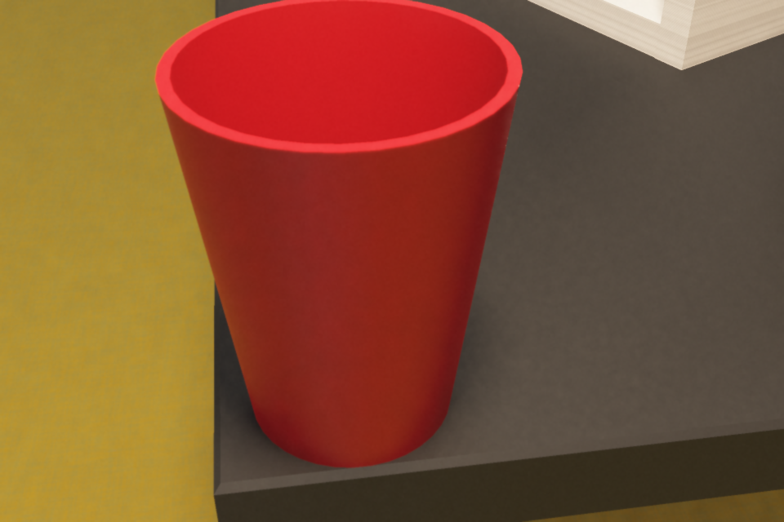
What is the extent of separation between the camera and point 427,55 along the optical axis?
236 mm

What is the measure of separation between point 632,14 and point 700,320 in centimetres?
21.0

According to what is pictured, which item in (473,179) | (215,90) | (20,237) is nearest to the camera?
(473,179)

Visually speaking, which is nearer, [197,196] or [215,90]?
[197,196]

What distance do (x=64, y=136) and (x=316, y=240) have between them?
201.6cm

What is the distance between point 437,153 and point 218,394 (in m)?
0.117

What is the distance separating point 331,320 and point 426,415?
5.0 centimetres

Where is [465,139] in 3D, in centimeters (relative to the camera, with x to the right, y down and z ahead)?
(1.4, -2.4, 18.4)

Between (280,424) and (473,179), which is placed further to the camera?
(280,424)

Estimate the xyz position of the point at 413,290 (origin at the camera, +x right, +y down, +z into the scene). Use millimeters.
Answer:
(5, 6, 204)

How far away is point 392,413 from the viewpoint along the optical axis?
0.231m

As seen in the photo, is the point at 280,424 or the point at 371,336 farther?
the point at 280,424

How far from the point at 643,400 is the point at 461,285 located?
0.256ft

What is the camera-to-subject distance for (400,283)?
0.201 m

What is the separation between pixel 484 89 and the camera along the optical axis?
8.73 inches

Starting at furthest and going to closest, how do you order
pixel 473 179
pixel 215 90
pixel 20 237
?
pixel 20 237 > pixel 215 90 > pixel 473 179

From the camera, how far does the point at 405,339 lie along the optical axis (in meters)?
0.214

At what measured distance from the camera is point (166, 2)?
2.696 meters

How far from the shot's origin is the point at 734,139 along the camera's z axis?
38.2 centimetres

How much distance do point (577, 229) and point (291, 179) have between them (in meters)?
0.173

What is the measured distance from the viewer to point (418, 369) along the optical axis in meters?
0.224

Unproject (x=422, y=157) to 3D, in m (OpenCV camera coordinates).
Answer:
(0.006, -0.020, 0.180)

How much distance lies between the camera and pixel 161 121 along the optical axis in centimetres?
211.7
